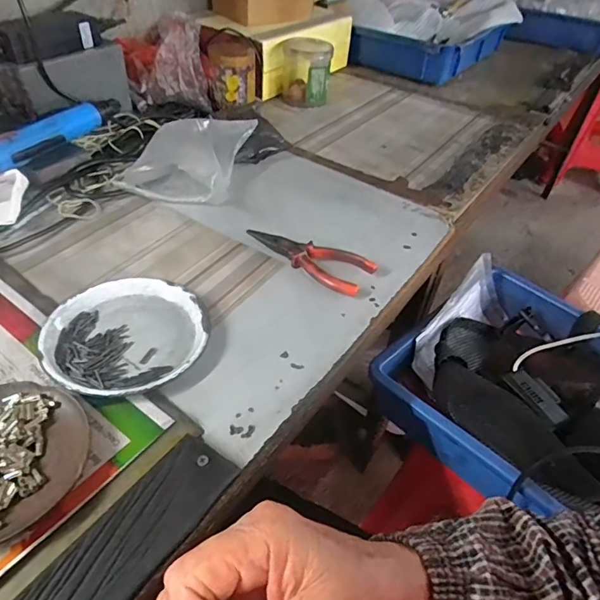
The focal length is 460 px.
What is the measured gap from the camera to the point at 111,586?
0.863 ft

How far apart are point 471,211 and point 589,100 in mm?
862

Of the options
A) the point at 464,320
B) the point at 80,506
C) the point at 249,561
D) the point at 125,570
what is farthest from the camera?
the point at 464,320

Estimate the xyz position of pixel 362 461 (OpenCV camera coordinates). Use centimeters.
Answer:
(13.9, 35.9, 103.4)

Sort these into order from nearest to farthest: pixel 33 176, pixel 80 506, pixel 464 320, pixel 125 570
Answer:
pixel 125 570
pixel 80 506
pixel 33 176
pixel 464 320

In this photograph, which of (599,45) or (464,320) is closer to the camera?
(464,320)

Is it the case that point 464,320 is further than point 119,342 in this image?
Yes

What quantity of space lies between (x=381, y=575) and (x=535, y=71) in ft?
4.245

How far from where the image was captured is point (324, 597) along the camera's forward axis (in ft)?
0.616

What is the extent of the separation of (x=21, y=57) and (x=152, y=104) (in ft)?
0.639

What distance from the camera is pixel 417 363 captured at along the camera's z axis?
1.909 feet

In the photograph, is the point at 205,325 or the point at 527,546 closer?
the point at 527,546

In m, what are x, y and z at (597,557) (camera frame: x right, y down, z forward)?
(0.182, 0.157, 0.283)

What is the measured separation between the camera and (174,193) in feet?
1.849

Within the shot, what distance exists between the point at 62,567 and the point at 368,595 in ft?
0.602

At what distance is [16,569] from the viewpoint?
26.9 cm

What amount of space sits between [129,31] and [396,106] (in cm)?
48.8

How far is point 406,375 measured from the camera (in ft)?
1.928

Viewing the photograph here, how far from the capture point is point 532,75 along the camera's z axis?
1.152 metres

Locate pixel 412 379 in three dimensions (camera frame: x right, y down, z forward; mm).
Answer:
(142, 100, 586)

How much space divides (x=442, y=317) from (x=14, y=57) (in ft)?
2.073

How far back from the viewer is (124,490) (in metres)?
0.306

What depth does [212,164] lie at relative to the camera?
1.926 ft
